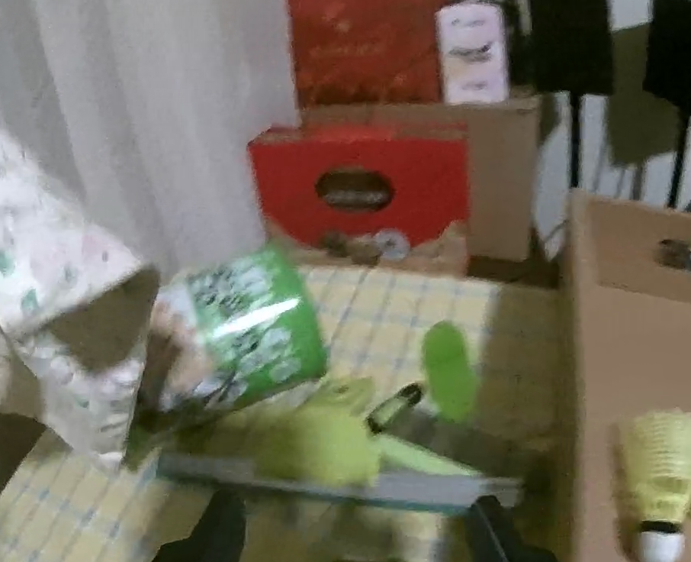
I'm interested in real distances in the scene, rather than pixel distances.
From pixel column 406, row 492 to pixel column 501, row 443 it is 65mm.
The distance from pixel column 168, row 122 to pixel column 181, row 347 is 346mm.
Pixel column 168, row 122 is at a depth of 502mm.
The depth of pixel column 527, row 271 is 723mm.
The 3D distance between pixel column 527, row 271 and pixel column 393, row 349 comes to 454mm.
